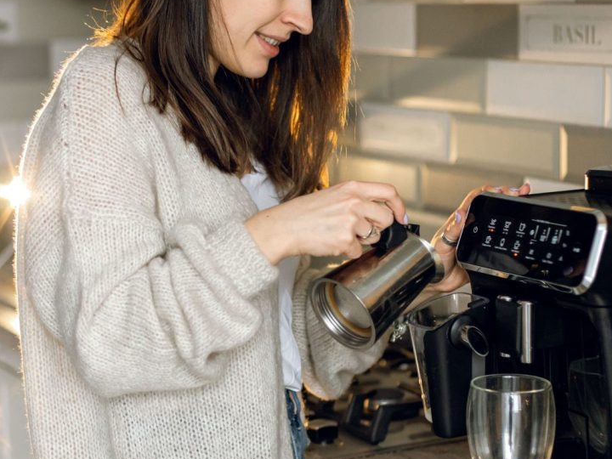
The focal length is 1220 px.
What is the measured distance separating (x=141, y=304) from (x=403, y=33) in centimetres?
113

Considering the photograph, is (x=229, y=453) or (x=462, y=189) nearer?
(x=229, y=453)

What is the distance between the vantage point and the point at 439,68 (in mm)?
2060

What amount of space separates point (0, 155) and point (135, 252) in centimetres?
185

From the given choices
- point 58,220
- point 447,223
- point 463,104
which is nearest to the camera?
point 58,220

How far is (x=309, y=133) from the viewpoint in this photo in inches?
58.7

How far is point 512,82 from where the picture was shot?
191 centimetres

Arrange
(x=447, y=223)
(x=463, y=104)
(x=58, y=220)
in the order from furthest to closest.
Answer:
(x=463, y=104) → (x=447, y=223) → (x=58, y=220)

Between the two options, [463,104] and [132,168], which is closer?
[132,168]

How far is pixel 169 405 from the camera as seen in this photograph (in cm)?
125

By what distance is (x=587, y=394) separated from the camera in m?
1.25

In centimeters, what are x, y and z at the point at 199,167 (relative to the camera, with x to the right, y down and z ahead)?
(-11, -7, 128)

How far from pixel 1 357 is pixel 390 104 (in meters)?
0.87

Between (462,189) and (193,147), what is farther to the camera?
(462,189)

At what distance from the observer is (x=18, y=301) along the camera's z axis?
1.28 meters

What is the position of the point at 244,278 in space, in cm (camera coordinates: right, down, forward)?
(-6, 5, 116)

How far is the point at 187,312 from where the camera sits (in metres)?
1.14

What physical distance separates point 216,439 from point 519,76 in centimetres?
88

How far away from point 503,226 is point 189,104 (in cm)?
35

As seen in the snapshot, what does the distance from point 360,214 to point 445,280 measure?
0.93ft

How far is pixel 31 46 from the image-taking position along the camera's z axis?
9.58 feet

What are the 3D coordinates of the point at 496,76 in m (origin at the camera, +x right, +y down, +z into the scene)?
(0.30, -0.24, 1.94)

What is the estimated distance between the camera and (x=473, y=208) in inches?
51.3
